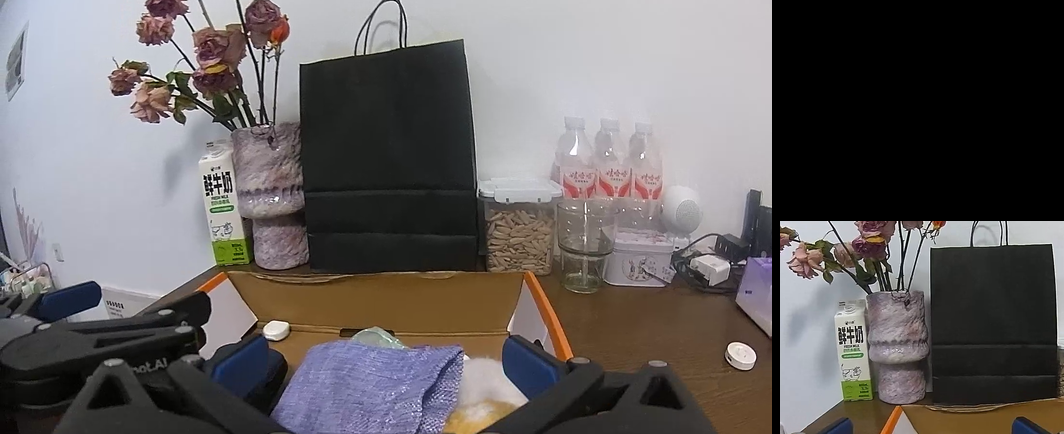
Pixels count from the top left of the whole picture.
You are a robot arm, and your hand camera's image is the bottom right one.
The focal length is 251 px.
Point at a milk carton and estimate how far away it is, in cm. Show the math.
Location: (853, 351)
Edges: (848, 301), (857, 400)
Size in the image = sqrt((857 - 848)^2 + (400 - 301)^2) = 99 px
Physical size: about 23.7 cm
Distance from the camera = focal length * physical size / size in the image = 251 * 23.7 / 99 = 60.1 cm
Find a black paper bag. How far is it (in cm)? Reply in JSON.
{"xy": [993, 324], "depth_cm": 47.8}
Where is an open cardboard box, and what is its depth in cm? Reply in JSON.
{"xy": [1002, 418], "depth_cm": 33.2}
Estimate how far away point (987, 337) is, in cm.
48.4
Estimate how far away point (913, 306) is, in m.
0.504
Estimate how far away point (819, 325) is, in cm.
66.6
